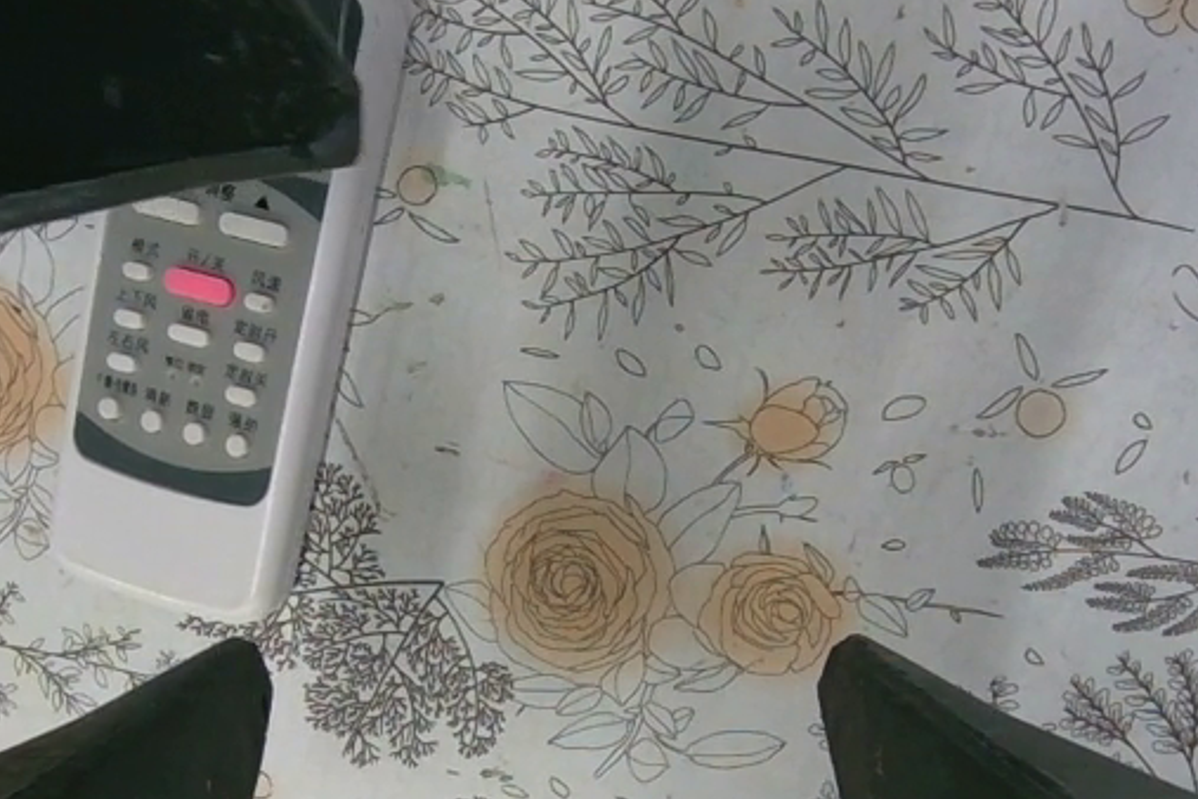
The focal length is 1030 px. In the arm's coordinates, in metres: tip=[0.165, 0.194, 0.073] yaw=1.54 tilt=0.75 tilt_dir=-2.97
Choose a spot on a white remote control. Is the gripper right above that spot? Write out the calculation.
White remote control: pixel (228, 270)
Spot straight below the gripper: (607, 575)
Offset right in the picture ≈ -0.074 m
Offset up in the picture ≈ 0.063 m
Picture right, in the arm's axes = (cos(yaw), sin(yaw)) = (cos(1.54), sin(1.54)) = (0.031, 1.000)
Picture up, in the arm's axes = (-sin(yaw), cos(yaw)) = (-1.000, 0.031)
Move = offset right * picture right + offset up * picture up = -0.074 * (0.031, 1.000) + 0.063 * (-1.000, 0.031) = (-0.065, -0.072) m
Goal = tip + move = (0.165, 0.194) + (-0.065, -0.072) = (0.100, 0.122) m
Distance to move = sqrt((-0.065)^2 + (-0.072)^2) = 0.097 m
Lined up (within 0.02 m)? 0.097 >= 0.02, so no
